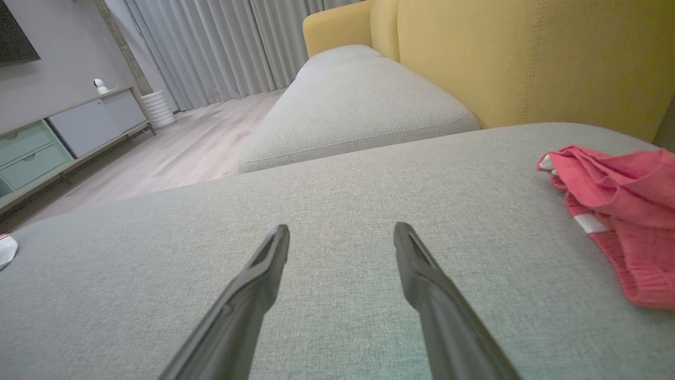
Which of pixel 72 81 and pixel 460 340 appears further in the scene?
pixel 72 81

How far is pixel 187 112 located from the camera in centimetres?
342.4

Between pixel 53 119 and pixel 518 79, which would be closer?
pixel 518 79

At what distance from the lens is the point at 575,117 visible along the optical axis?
437mm

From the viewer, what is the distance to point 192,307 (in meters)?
0.195

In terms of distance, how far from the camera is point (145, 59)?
3.068 meters

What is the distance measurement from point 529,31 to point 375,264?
1.582 ft

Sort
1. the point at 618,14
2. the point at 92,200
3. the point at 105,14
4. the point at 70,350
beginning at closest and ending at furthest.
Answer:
1. the point at 70,350
2. the point at 618,14
3. the point at 92,200
4. the point at 105,14

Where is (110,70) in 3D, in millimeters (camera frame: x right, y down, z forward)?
(-2316, -1436, 2536)

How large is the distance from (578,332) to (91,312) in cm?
35.0

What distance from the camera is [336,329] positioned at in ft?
0.531

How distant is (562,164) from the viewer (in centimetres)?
19.1

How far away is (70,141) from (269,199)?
2450 mm

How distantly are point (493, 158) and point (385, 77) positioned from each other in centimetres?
64.6

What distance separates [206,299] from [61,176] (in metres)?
2.632

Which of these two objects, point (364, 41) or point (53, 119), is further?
point (364, 41)

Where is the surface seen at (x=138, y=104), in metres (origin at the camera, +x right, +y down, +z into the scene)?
(-1.949, -1.050, 2.484)

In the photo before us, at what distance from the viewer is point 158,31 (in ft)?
10.024

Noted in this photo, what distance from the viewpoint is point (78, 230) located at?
1.168ft

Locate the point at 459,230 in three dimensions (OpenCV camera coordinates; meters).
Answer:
(0.096, 0.015, 0.206)

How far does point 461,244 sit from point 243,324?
173mm

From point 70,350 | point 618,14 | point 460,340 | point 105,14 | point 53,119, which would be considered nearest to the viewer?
point 460,340

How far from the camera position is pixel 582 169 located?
17.5cm
